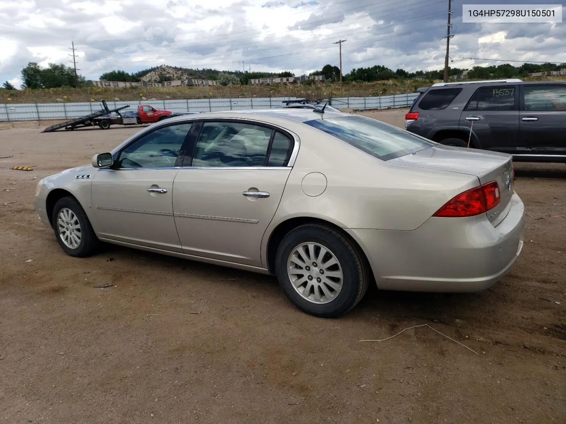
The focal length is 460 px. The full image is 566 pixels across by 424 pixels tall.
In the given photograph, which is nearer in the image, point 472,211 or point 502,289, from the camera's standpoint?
point 472,211

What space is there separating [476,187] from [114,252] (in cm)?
398

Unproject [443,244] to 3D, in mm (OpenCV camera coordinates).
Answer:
(1030, 211, 2967)

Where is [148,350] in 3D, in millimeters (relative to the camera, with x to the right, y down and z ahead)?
(-916, 949, 3160)

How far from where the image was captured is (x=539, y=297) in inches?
145

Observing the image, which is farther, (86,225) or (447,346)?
(86,225)

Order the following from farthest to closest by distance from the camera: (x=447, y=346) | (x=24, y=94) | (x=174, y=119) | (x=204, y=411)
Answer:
(x=24, y=94) → (x=174, y=119) → (x=447, y=346) → (x=204, y=411)

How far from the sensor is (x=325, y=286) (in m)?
3.42

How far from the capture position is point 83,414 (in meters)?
2.54

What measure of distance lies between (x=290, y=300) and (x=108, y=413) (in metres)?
1.55

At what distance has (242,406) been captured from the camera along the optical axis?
2553 mm

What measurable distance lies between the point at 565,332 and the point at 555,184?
5937 mm

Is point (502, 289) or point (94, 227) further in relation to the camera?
point (94, 227)

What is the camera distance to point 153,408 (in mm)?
2564

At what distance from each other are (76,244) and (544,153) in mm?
7649

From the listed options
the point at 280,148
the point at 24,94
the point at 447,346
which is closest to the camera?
the point at 447,346

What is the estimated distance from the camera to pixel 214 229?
12.7 feet

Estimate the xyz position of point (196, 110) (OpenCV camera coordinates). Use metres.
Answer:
(-7.46, -8.76, 39.97)

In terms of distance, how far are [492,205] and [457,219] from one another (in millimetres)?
367

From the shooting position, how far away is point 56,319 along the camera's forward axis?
145 inches

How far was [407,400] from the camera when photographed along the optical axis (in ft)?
8.29

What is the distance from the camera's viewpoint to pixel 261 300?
12.8 ft

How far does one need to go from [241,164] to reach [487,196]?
1.87 meters
